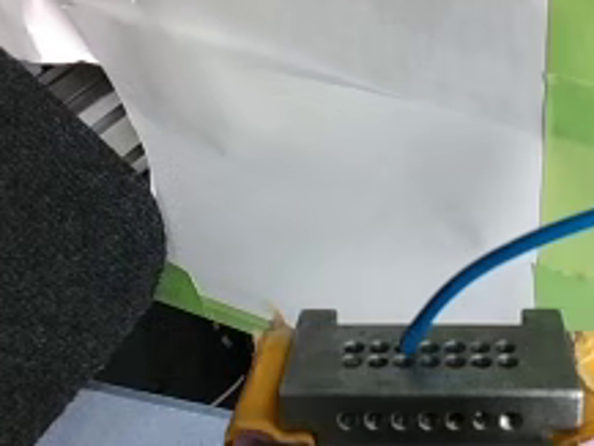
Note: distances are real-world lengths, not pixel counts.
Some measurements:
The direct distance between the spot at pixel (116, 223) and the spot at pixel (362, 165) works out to 0.188 meters.
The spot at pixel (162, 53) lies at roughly 0.406 meters from the camera.
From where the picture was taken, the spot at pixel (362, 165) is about 0.353 meters away.
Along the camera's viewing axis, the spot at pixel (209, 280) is 0.515 meters out.
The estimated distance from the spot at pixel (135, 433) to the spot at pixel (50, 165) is 0.172 meters.
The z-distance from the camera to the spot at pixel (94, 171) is 0.486 meters.
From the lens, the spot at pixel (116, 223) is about 0.488 meters away.
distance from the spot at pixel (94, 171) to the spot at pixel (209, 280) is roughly 0.092 meters
